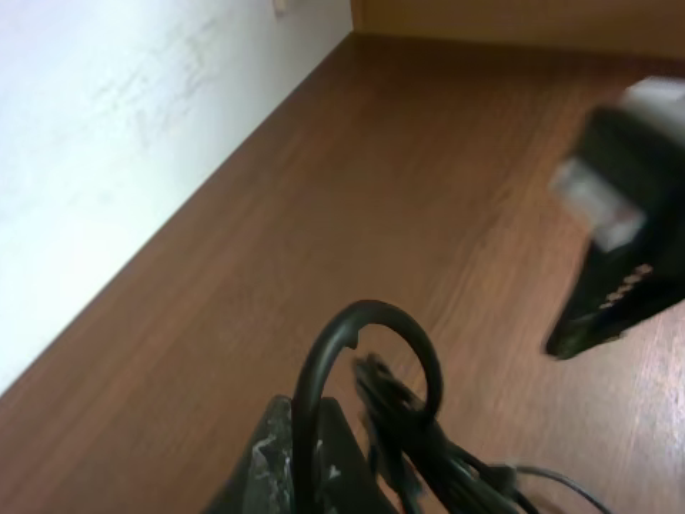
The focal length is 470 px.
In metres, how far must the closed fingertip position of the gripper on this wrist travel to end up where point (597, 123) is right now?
0.097

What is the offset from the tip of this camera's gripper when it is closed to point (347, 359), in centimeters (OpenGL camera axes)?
(1.2, -7.3, -39.3)

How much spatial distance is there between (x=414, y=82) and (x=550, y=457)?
0.632 m

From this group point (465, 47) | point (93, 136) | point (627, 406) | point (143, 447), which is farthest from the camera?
point (465, 47)

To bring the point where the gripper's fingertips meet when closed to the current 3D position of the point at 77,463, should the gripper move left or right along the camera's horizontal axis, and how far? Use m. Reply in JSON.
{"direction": "left", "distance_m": 0.262}

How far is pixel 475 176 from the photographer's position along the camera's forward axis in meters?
0.641

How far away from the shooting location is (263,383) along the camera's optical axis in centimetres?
48.4

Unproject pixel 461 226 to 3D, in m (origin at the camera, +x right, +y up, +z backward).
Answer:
(0.147, 0.038, -0.587)

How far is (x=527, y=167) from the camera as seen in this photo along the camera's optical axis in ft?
2.092

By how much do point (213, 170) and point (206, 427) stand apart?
417 millimetres

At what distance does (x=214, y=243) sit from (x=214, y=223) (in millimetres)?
40

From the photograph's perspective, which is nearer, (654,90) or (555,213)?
(654,90)

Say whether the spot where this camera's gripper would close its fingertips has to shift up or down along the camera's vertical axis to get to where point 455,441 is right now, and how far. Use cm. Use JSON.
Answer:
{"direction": "down", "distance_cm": 13.3}

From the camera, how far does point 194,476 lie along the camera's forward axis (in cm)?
43.0

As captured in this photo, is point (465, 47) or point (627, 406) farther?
point (465, 47)

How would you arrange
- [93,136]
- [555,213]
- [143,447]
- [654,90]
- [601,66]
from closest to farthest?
[654,90] → [143,447] → [93,136] → [555,213] → [601,66]

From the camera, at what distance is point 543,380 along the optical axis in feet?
1.470

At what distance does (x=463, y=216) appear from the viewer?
598 millimetres

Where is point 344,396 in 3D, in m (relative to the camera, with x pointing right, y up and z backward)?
(0.001, -0.139, -0.463)

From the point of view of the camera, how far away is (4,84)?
430 millimetres

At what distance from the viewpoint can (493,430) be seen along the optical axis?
425mm

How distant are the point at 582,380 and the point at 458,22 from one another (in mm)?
698

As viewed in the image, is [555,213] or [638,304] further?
[555,213]

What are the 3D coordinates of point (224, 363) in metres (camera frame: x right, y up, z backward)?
(-0.131, -0.118, -0.505)

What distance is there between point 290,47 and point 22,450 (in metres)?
0.714

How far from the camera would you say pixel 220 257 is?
610 mm

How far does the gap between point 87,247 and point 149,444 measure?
26.0 centimetres
